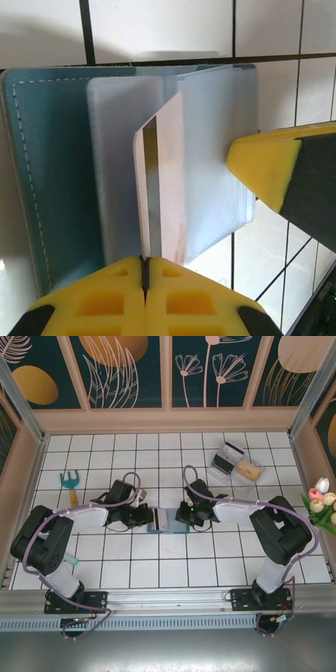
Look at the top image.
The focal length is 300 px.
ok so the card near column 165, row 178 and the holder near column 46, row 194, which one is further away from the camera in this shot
The card.
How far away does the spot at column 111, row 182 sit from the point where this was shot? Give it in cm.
11.2 cm.
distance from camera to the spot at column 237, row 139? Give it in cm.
16.7 cm.
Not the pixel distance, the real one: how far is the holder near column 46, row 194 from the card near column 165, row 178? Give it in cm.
4.9 cm.
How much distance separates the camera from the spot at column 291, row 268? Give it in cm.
32.4 cm.
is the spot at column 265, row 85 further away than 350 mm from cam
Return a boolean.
False
